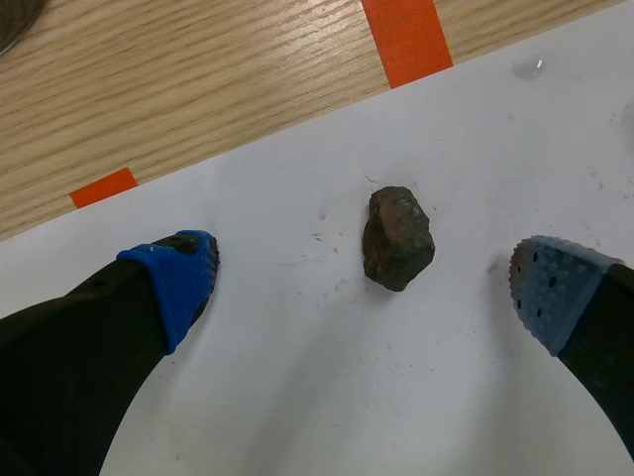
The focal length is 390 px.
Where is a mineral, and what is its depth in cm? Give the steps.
Position in the image: (396, 239)
Edge pixels: (398, 186), (398, 291)
Size in pixels = 291 − 186 = 105 px
Actual size ≈ 3.0 cm
Depth = focal length × actual size / size in pixels = 390 × 3.0 / 105 = 11.1 cm
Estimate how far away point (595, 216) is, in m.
0.12
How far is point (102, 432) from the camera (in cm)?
7.4
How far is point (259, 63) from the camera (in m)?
0.11
